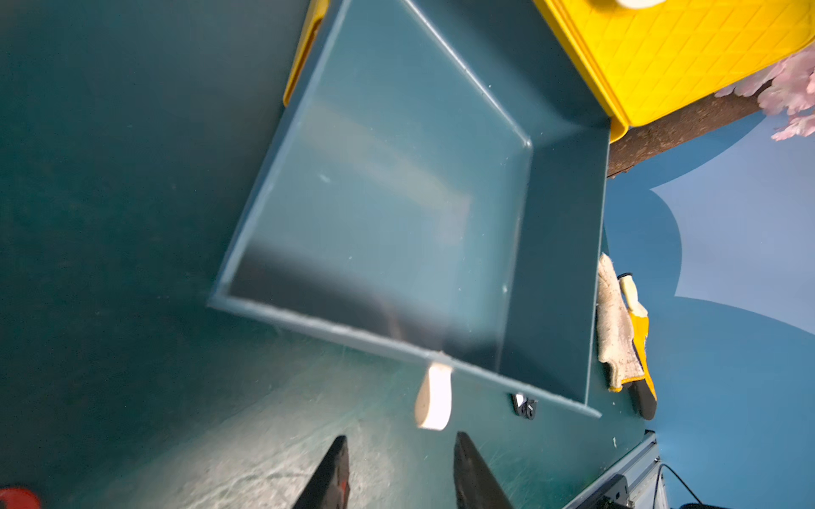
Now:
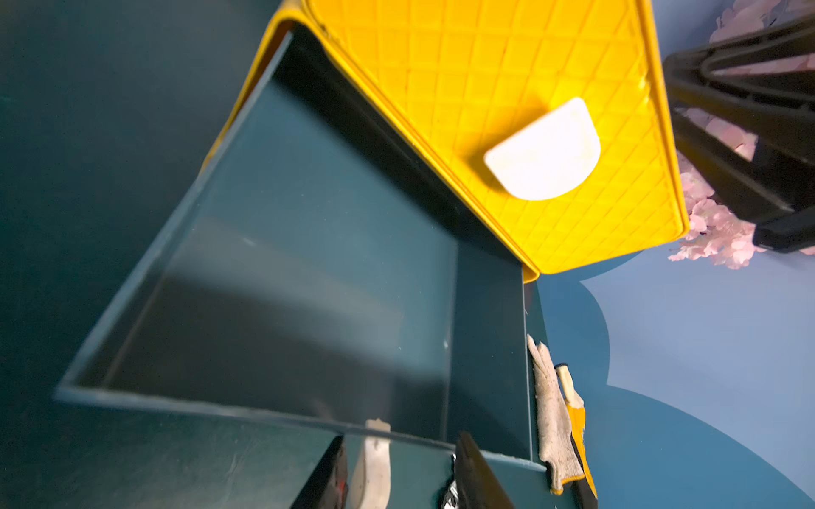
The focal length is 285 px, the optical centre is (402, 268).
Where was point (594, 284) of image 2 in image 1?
[668, 190]
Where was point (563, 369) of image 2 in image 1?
[627, 279]
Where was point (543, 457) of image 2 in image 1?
[602, 358]
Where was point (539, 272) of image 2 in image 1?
[628, 126]
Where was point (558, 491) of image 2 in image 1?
[616, 389]
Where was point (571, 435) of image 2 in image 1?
[632, 341]
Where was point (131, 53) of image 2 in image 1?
out of view
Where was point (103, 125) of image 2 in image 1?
[211, 23]
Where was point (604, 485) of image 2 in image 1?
[664, 392]
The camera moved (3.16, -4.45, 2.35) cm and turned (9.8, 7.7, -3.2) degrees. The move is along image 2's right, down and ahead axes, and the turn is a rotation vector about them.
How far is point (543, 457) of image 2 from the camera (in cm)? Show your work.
In image 1: (602, 358)
Lens distortion: small, but non-square pixels can throw off triangulation
Estimated depth: about 43.4 cm
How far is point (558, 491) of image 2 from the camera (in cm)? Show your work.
In image 1: (616, 389)
Lens distortion: small, but non-square pixels can throw off triangulation
Estimated depth: about 43.1 cm
